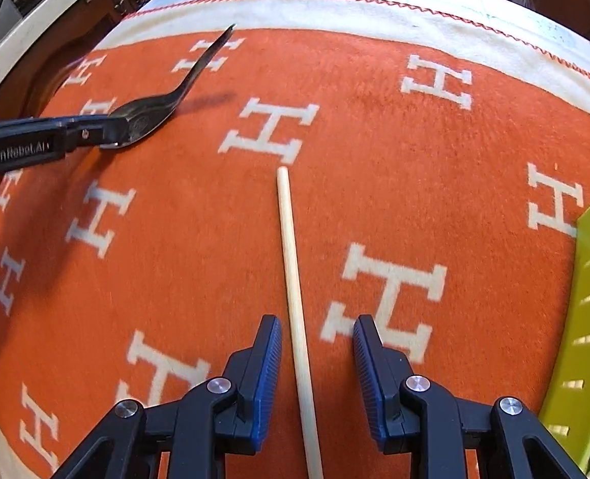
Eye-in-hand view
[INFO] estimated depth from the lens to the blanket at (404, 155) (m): 0.153
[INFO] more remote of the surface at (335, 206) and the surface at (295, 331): surface at (335, 206)
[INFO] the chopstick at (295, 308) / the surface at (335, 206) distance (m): 0.052
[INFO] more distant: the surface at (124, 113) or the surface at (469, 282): surface at (124, 113)
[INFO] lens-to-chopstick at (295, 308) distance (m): 0.131
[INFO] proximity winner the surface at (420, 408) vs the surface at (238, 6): surface at (420, 408)
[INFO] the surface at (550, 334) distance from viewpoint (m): 0.109
